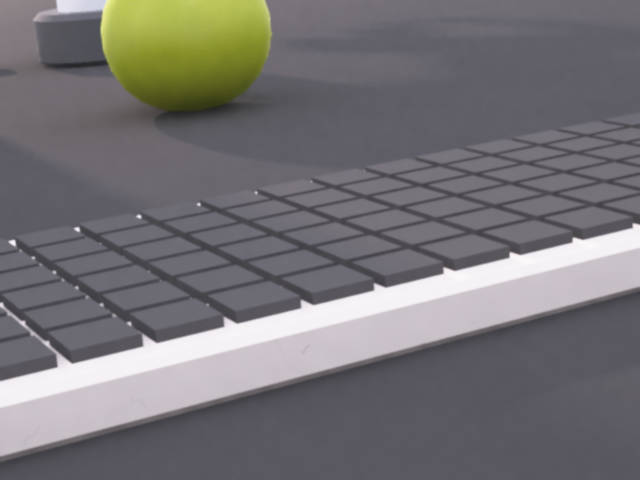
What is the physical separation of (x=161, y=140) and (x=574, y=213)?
0.29 meters

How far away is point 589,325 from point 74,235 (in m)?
0.15

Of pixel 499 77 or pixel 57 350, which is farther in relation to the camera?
pixel 499 77

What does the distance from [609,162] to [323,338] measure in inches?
6.02

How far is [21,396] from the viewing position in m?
0.28

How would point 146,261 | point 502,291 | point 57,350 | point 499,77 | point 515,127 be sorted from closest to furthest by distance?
1. point 57,350
2. point 502,291
3. point 146,261
4. point 515,127
5. point 499,77

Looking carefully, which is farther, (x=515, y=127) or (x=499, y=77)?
(x=499, y=77)

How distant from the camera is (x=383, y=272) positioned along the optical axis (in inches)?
12.88

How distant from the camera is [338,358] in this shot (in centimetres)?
31.1

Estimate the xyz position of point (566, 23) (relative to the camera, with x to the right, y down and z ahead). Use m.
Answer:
(0.160, -0.140, 0.909)

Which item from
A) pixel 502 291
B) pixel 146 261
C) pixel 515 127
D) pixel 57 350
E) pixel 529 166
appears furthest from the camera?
pixel 515 127

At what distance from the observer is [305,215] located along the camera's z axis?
0.39 m

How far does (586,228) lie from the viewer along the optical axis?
349 millimetres

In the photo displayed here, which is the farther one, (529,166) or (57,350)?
(529,166)

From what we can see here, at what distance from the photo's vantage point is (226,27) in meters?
0.66

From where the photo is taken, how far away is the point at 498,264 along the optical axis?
0.34m

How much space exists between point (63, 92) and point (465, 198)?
18.03 inches

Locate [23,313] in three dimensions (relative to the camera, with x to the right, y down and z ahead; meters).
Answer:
(-0.069, 0.017, 0.325)

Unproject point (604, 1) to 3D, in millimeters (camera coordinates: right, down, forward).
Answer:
(207, -173, 1018)

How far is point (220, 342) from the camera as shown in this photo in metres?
0.30

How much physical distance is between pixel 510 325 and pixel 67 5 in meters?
0.65

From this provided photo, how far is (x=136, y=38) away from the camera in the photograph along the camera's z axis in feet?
2.15

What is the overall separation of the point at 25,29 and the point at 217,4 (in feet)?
2.00
